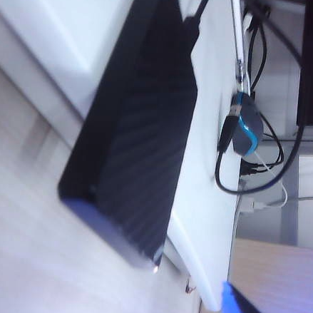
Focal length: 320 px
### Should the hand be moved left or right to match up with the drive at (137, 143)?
right

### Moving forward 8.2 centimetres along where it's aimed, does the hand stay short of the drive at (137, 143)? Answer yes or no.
no

